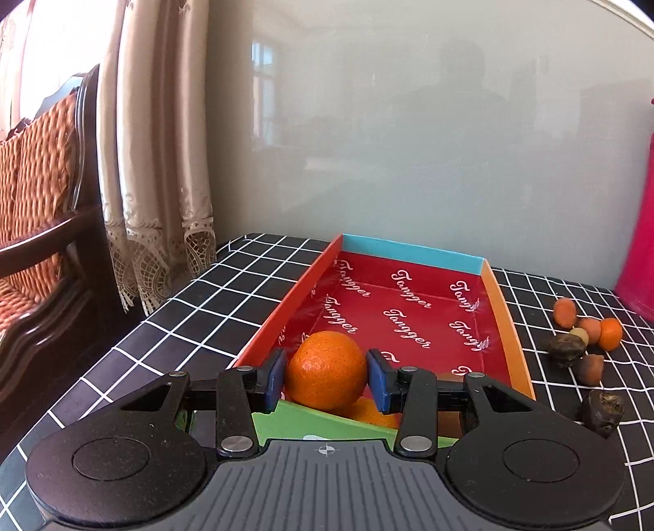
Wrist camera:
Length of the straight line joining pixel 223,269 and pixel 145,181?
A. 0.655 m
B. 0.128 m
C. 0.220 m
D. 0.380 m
C
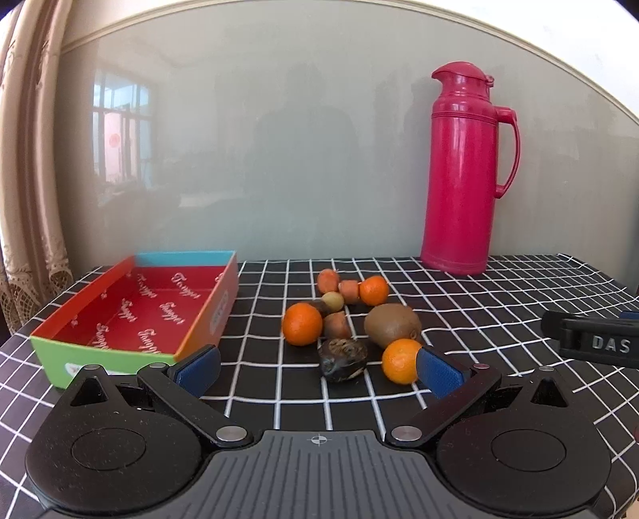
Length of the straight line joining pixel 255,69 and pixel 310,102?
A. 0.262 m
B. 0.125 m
B
